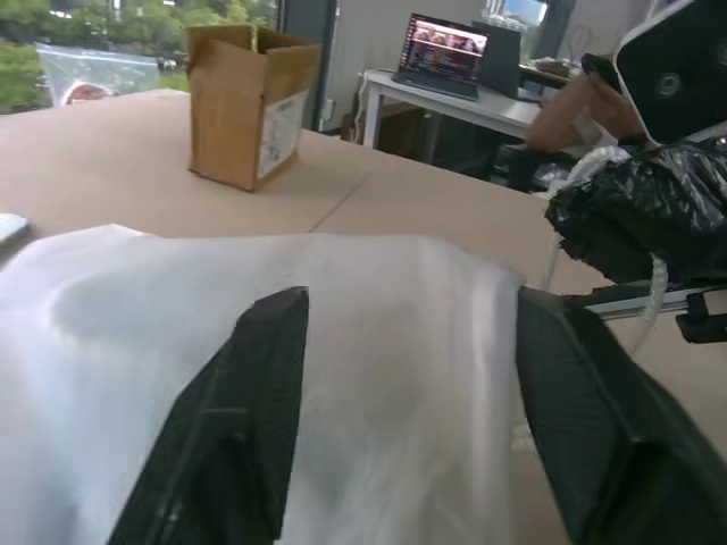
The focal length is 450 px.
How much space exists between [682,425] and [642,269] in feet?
0.20

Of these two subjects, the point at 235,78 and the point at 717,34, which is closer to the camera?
the point at 717,34

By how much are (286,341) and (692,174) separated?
0.310 feet

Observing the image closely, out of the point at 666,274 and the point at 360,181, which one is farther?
the point at 360,181

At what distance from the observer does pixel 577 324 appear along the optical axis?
0.07m

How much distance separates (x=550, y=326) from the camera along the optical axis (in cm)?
7.8

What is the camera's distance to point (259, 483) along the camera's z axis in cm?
6.5

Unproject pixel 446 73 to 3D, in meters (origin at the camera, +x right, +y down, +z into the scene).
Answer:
(0.224, -0.532, 1.150)

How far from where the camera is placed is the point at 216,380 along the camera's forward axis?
2.61 inches

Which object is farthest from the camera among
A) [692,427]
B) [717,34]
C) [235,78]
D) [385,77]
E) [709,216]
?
[385,77]

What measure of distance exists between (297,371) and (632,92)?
0.15 meters

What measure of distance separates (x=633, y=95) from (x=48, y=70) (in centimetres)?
113.6

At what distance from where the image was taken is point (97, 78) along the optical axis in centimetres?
84.8

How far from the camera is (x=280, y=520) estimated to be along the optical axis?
0.239 ft

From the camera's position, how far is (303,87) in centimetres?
49.2

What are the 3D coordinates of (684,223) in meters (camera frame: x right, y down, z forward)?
(0.070, -0.012, 0.095)

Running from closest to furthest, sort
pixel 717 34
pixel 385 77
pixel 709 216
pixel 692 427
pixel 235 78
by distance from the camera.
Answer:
pixel 692 427
pixel 709 216
pixel 717 34
pixel 235 78
pixel 385 77

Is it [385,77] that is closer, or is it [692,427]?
[692,427]

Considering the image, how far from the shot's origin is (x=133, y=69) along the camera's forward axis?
88.4 cm

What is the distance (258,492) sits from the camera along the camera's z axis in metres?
0.07

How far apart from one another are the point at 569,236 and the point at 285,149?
1.437ft

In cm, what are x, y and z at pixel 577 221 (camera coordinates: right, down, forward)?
(5.5, -1.4, 11.3)
